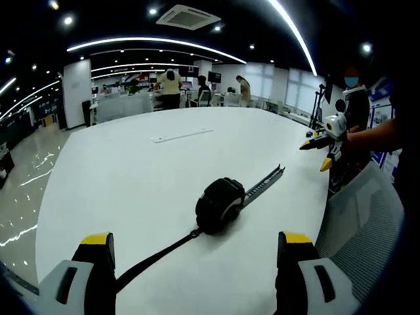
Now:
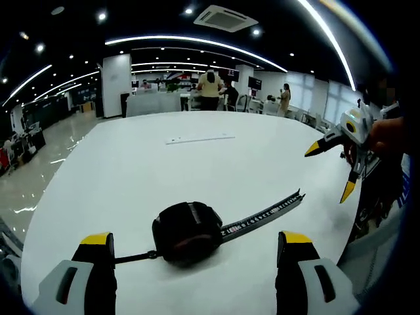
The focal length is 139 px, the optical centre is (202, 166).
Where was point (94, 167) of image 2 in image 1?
[88, 175]
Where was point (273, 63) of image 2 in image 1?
[233, 57]
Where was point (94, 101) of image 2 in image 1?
[56, 113]
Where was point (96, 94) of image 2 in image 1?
[57, 106]
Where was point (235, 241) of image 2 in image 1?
[248, 208]
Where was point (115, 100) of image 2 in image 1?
[77, 109]
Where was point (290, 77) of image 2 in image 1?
[249, 68]
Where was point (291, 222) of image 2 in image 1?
[281, 188]
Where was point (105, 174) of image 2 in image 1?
[105, 179]
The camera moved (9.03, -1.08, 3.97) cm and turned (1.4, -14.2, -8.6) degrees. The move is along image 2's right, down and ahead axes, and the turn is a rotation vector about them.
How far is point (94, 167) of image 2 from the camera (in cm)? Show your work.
Match in image 1: (88, 175)
Lens distortion: too large to triangulate
Estimated depth: about 34.2 cm
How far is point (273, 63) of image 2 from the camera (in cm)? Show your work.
Match in image 1: (233, 57)
Lens distortion: too large to triangulate
Estimated depth: about 404.0 cm
